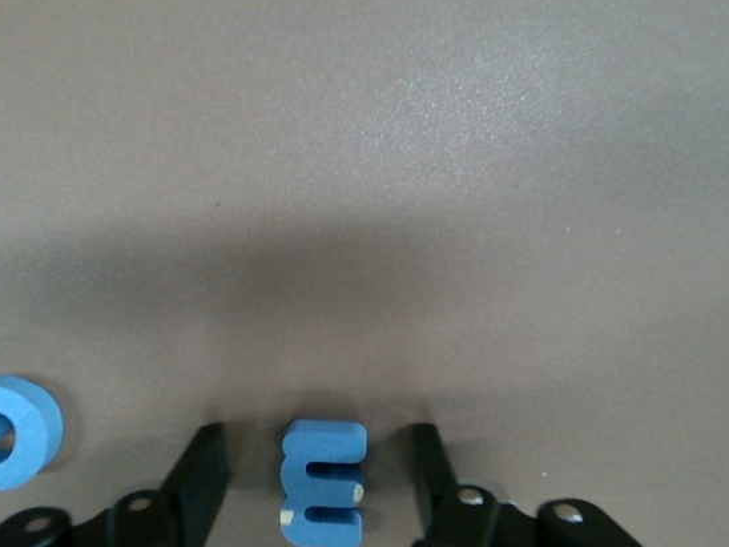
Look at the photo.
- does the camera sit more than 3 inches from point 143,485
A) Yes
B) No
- A
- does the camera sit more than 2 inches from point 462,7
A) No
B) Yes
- B
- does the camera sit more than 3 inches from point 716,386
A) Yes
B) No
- A
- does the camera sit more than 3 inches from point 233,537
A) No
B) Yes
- B
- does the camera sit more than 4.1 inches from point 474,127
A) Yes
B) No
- A
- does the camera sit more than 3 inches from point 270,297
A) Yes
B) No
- A
